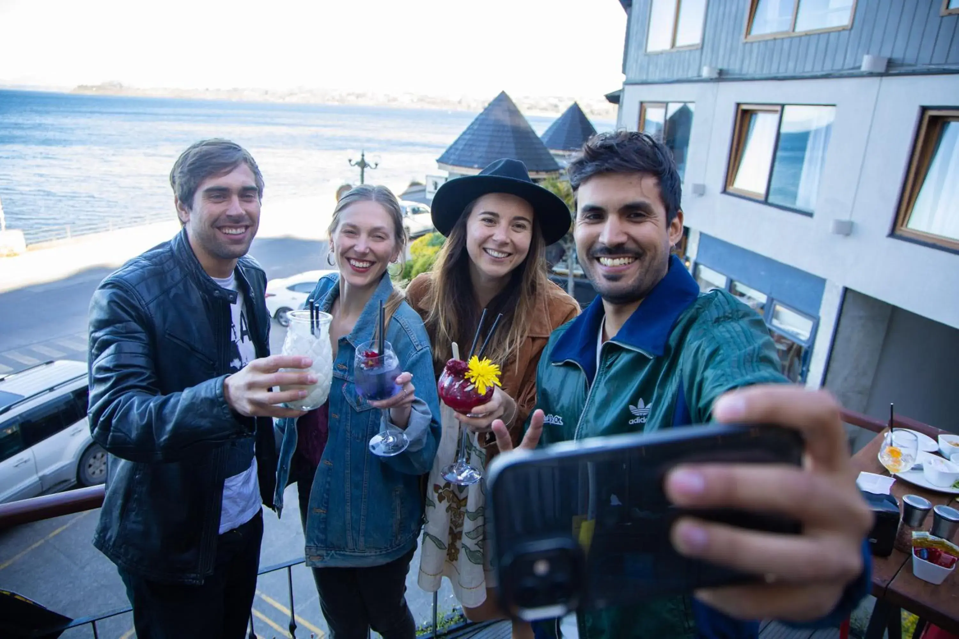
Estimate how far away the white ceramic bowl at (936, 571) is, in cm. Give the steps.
Edges: (911, 558), (954, 567)
Actual size ≈ 20.5 cm
Apparent size = √((954 − 911)² + (567 − 558)²) = 44 px
Focal length ≈ 510 px
Distance = focal length × actual size ÷ apparent size = 510 × 20.5 ÷ 44 = 237.6 cm
